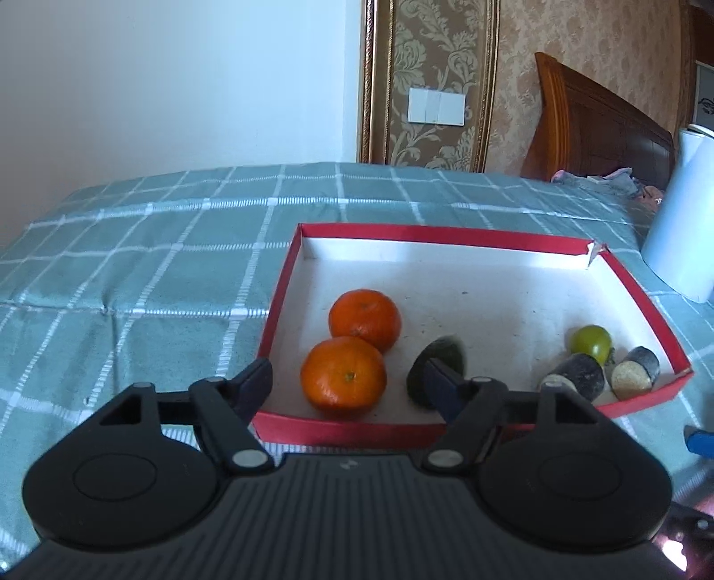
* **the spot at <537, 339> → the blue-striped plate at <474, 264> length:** not found
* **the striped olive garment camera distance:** not in view
* **sensor-to-spot at <118, 133> distance:** 23.6 in
* **red box position in the image:** <491, 234>
* **green tomato (x, y):** <590, 343>
